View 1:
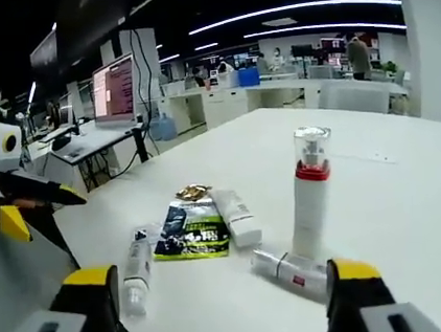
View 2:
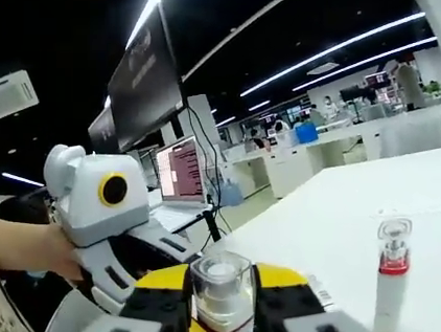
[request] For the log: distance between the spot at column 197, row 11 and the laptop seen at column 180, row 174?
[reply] about 246.7 cm
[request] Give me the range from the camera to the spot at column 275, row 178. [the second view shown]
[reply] about 319.2 cm
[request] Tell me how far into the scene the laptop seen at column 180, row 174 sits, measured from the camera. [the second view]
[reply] about 79.5 cm
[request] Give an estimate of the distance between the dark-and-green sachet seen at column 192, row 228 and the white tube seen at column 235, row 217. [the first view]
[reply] about 8.0 cm
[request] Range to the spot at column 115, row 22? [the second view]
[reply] about 179.6 cm
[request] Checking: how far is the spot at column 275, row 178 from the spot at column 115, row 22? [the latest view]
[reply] about 295.3 cm
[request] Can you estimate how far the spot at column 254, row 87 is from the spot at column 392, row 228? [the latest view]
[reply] about 540.5 cm
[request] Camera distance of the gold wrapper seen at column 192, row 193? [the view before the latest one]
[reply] about 47.8 cm
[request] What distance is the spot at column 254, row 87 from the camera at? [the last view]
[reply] about 514.6 cm
